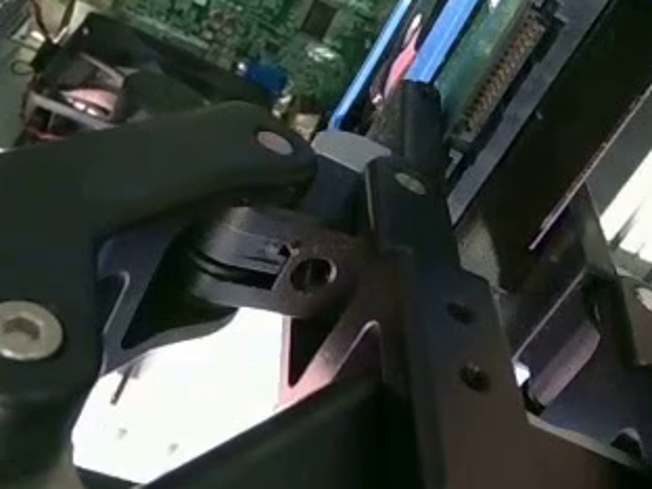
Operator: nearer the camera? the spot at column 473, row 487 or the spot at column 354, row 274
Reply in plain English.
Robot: That would be the spot at column 473, row 487.
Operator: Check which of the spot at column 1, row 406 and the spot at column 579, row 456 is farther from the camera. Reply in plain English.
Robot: Looks like the spot at column 579, row 456.
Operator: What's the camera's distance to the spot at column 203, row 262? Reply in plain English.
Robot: I'd estimate 10.7 centimetres.
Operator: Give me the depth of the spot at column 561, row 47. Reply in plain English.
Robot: Its depth is about 12.8 centimetres.
